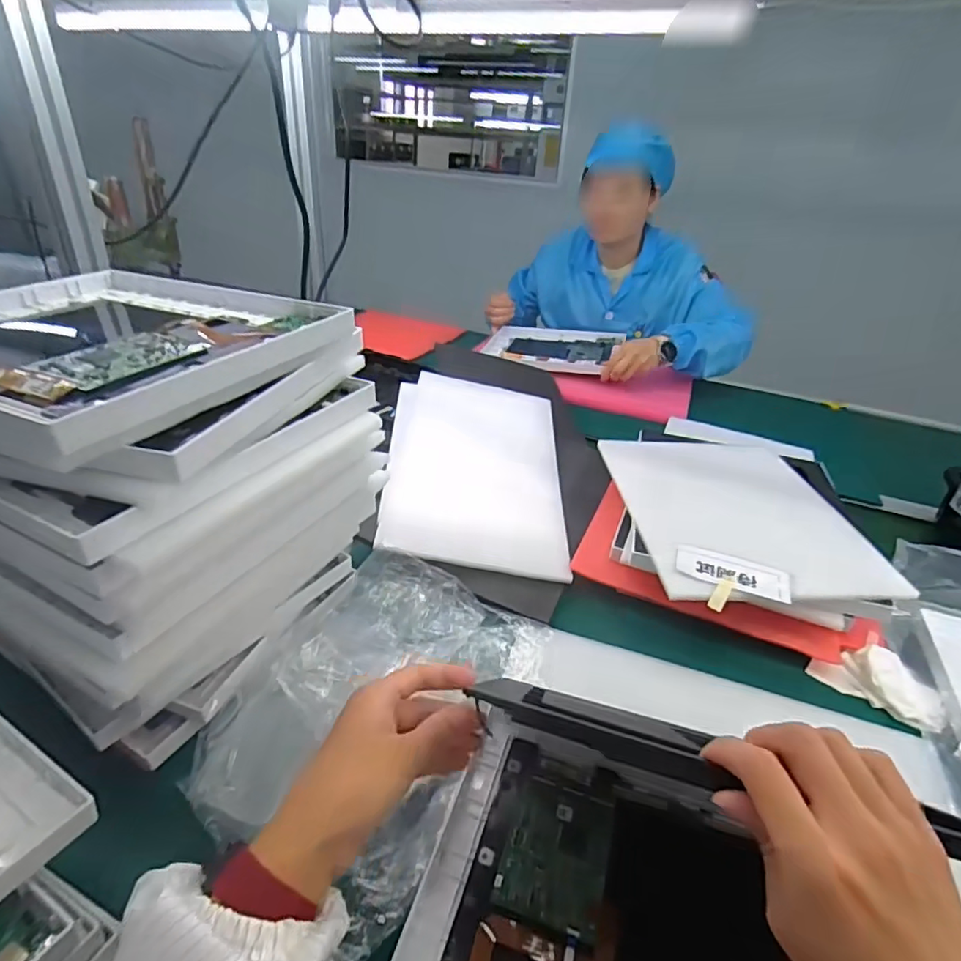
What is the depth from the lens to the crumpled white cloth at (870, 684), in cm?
54.4
